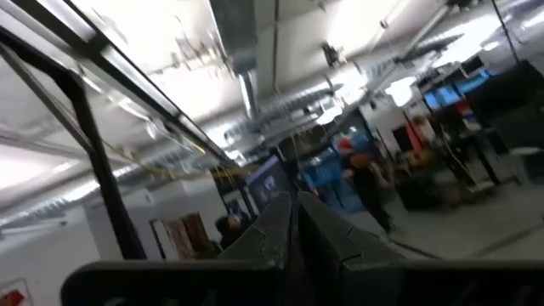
Query: How far is the spot at pixel (383, 52) from me, looking through this camera?
(a) 4.6 m (b) 8.5 m
Result: a
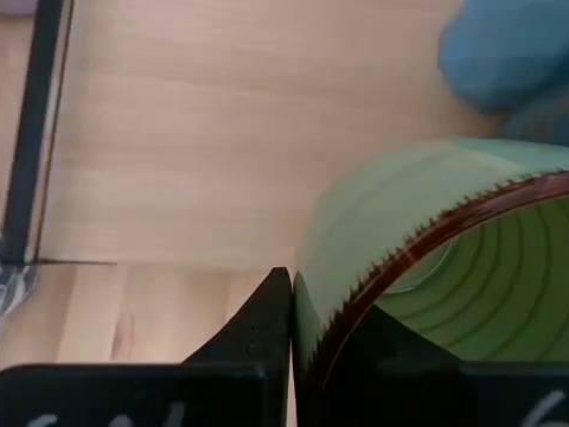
Query: How far is the spot at pixel (56, 64) from me, looking through this camera? A rough figure will do.
Result: 0.2 m
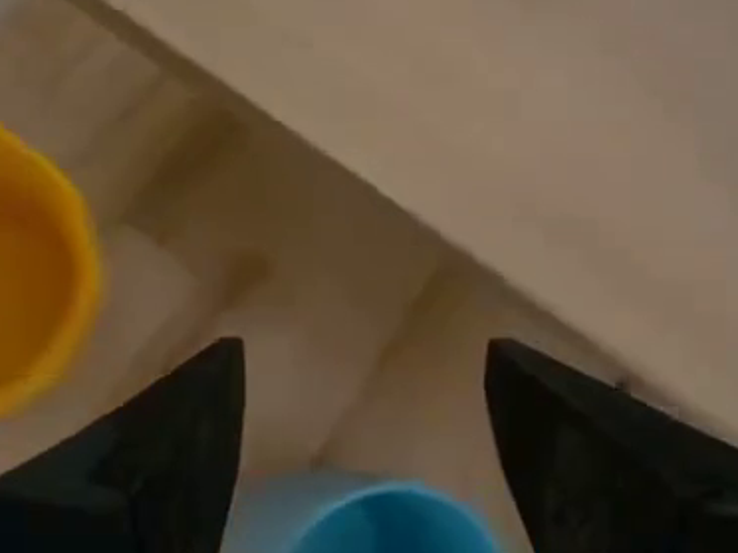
Query: How far is the spot at pixel (340, 490) from me, looking through this camera?
(a) 0.4 m (b) 0.2 m
Result: b
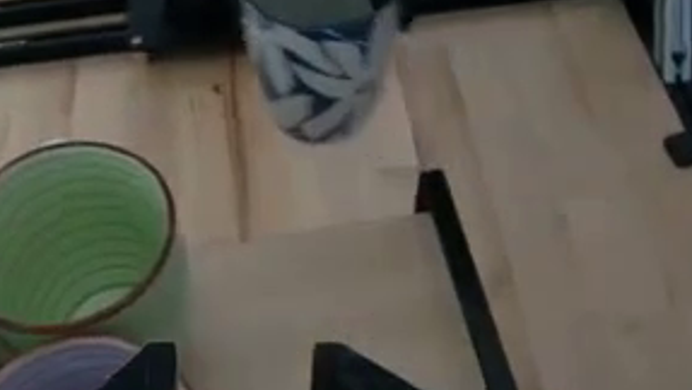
Query: How far is the spot at pixel (374, 3) from me, looking through this camera?
(a) 0.4 m (b) 0.7 m (c) 1.2 m
Result: a
